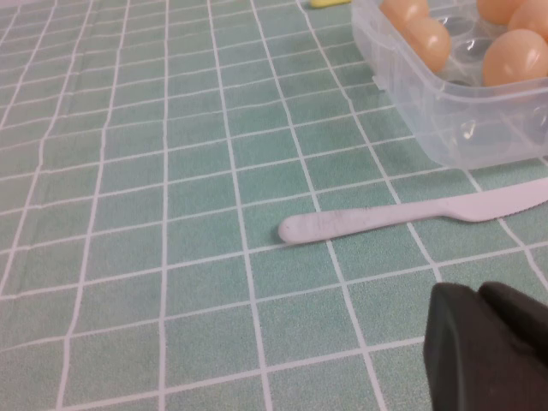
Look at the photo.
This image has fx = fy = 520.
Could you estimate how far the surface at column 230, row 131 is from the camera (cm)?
40.9cm
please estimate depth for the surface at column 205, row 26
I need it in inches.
22.5in
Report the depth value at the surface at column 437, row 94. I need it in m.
0.287m
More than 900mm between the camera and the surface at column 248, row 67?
no
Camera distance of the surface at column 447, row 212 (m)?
0.305m
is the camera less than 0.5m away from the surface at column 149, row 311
yes
